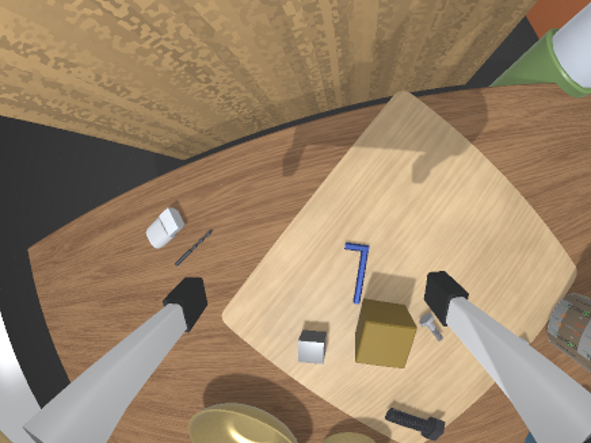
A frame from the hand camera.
Input: Depth-wise, the bolt near (433, 327) or the block near (384, 333): which comes first? Return JSON.
Output: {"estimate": "block"}
Input: I'd like the distance from the camera to pixel (548, 117). I need it in cm. Roughly is fine. Return JSON.
Output: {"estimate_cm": 18}
Input: How far back from the lens is the plug near (164, 228) (cm)? Roughly is fine. Return JSON.
Output: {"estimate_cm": 25}
Input: How far off is the cube near (312, 347) from whoever took this picture (cm)? Roughly is fine. Return JSON.
Output: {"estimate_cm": 22}
Input: What's the distance between pixel (45, 109) and the bolt near (433, 327) (cm)? Roughly is fine. Return JSON.
Output: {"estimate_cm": 79}
Input: I need the depth offset of pixel (378, 31) relative to the hex key near (361, 267), please. I need it in cm. Roughly is fine. Return JSON.
Output: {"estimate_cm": 27}
Input: Camera-to-pixel (110, 0) range (cm)? Roughly is fine. Return JSON.
Output: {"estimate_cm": 23}
Input: What's the length of the vector from the block near (384, 333) to the plug near (164, 228) (cm)? Roughly is fine. Return JSON.
Output: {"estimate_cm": 22}
